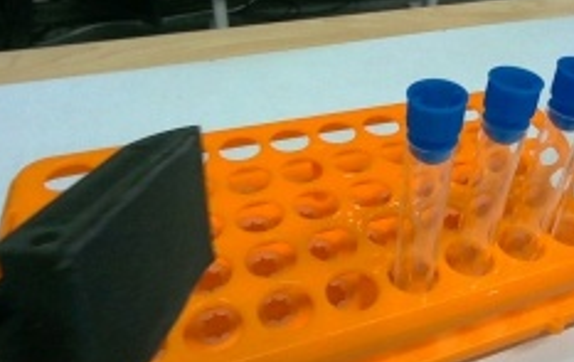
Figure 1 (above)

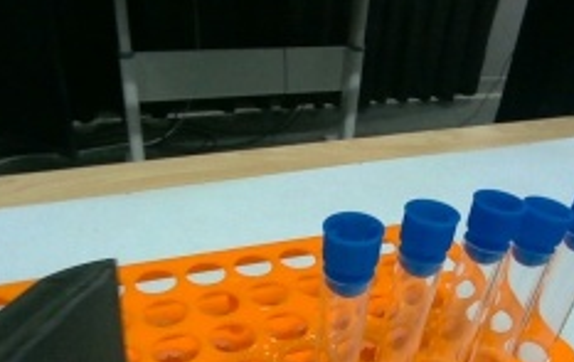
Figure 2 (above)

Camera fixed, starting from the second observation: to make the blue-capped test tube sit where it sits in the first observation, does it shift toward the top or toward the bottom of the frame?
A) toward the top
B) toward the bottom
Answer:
A)
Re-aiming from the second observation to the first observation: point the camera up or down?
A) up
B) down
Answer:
B)
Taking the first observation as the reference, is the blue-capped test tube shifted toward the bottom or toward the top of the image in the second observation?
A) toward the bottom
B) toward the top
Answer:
A)
